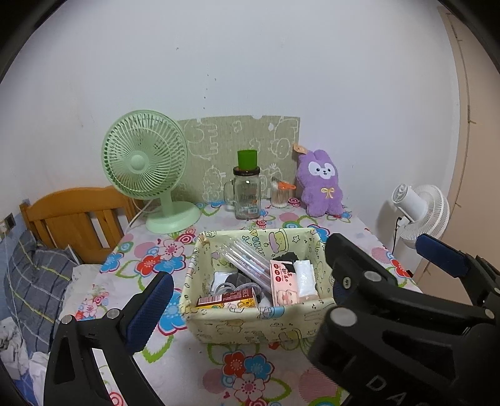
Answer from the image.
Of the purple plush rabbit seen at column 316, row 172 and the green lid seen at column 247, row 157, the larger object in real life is the purple plush rabbit.
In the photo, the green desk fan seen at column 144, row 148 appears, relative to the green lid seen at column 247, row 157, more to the left.
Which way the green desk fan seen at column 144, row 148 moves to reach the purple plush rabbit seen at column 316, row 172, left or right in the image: right.
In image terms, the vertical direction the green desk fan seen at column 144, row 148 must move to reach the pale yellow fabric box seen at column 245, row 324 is down.
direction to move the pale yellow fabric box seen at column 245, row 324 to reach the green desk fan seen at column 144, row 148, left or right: left
